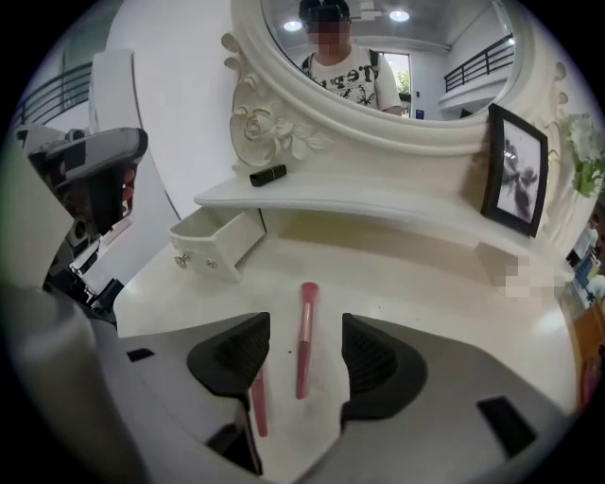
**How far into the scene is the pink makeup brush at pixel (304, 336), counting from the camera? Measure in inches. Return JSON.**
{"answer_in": 5.1}

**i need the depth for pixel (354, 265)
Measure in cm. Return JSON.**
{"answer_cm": 19.5}

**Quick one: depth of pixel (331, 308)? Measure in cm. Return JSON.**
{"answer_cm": 15.2}

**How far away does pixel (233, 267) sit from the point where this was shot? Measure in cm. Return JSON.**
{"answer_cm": 18.2}

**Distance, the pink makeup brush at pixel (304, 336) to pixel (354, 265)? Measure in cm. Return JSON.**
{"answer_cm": 11.6}

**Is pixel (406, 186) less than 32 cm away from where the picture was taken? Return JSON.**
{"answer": true}

